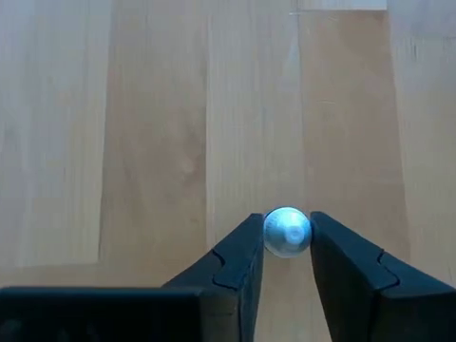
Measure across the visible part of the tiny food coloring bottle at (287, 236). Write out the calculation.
Actual size ≈ 1.7 cm
Endpoints: (287, 207), (287, 257)
Size in pixels = 257 - 207 = 50 px
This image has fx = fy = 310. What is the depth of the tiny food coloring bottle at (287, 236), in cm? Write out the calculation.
Distance = focal length × actual size / size in pixels = 310 × 1.7 / 50 = 10.5 cm
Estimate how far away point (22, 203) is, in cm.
14.1
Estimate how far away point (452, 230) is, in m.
0.142
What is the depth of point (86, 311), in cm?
3.6
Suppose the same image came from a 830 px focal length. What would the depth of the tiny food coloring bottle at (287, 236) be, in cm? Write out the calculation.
Distance = focal length × actual size / size in pixels = 830 × 1.7 / 50 = 28.2 cm
